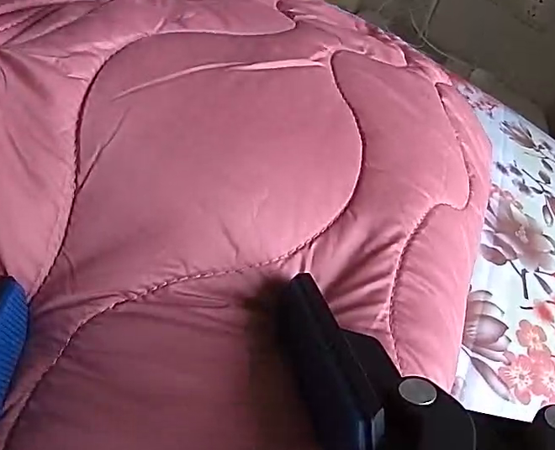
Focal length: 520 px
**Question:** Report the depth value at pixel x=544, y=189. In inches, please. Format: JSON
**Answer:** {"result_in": 16.7}

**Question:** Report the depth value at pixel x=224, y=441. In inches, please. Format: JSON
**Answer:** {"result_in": 3.7}

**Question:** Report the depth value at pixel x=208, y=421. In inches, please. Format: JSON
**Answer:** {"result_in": 3.8}

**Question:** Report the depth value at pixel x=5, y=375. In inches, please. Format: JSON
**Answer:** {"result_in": 3.4}

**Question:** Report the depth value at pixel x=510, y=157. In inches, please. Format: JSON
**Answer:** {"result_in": 17.4}

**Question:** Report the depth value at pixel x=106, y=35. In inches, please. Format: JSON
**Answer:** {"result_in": 5.8}

